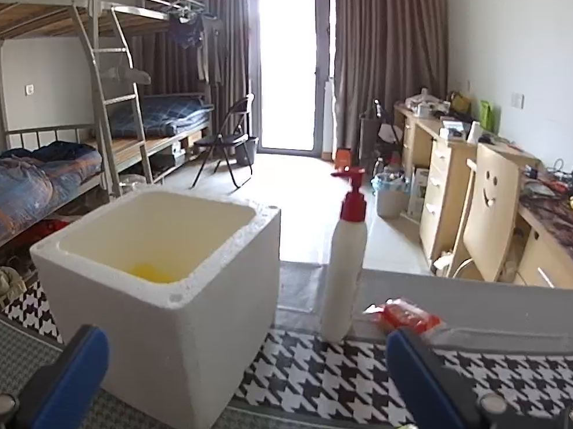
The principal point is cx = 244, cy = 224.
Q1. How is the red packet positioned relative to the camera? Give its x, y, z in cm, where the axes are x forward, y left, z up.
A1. (40.1, -19.6, -10.7)

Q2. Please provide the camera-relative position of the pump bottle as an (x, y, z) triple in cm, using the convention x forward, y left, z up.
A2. (36.0, -10.1, -3.6)

